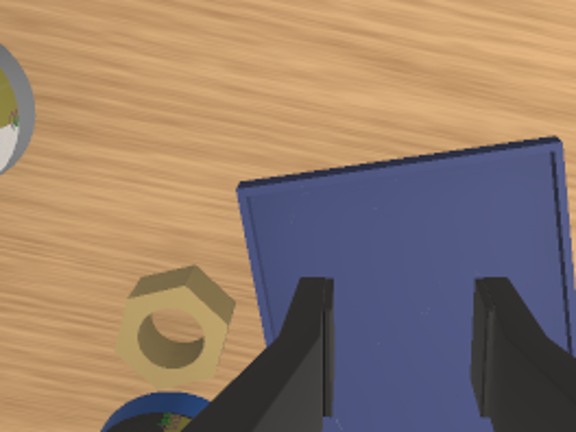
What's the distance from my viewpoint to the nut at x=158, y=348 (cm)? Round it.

31 centimetres.

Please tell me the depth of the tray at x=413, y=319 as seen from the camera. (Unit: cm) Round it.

31 centimetres.

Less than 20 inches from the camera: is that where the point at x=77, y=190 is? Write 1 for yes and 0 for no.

1

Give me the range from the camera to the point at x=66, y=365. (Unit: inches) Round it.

13 inches.

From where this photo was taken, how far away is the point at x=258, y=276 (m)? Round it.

0.30 metres.

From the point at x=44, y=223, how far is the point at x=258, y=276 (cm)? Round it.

9 centimetres.

